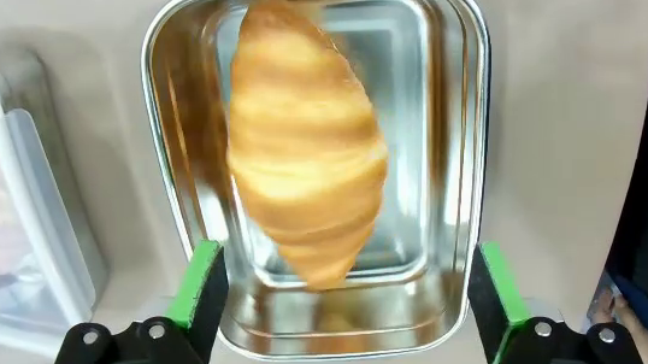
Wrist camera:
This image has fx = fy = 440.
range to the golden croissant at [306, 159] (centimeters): 16.8
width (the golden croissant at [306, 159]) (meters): 0.065
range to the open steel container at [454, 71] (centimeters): 17.8
